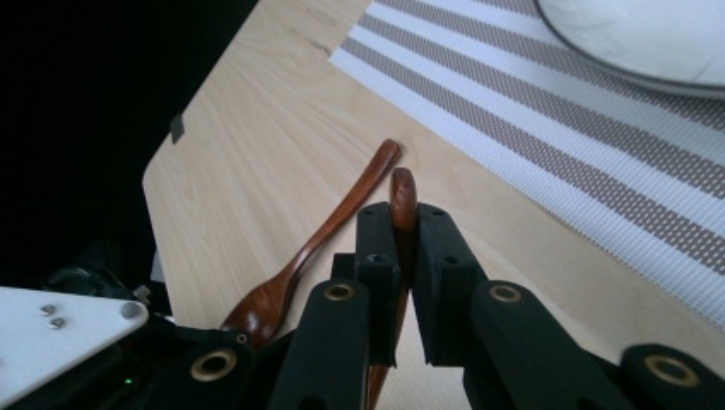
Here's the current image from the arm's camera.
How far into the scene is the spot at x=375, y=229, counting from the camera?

approx. 3.6 inches

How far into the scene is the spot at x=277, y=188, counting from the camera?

approx. 11.6 inches

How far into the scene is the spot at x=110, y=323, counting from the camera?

approx. 6.0 inches

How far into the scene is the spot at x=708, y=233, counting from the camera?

approx. 5.2 inches

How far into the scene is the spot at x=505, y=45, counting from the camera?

approx. 8.2 inches

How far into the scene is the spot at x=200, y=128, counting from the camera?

approx. 16.5 inches

